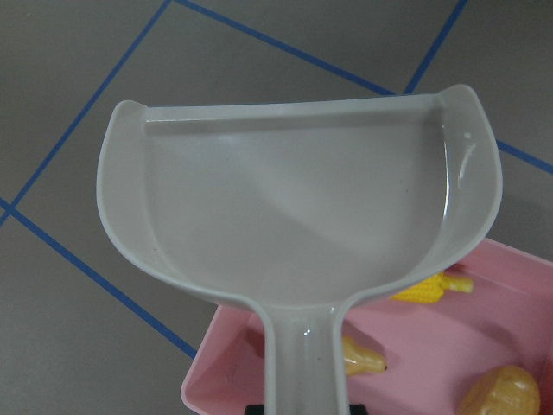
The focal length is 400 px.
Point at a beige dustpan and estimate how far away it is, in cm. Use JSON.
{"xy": [294, 208], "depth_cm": 24.8}
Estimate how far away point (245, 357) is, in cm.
45.1
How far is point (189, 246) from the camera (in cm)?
23.7
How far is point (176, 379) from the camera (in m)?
0.466
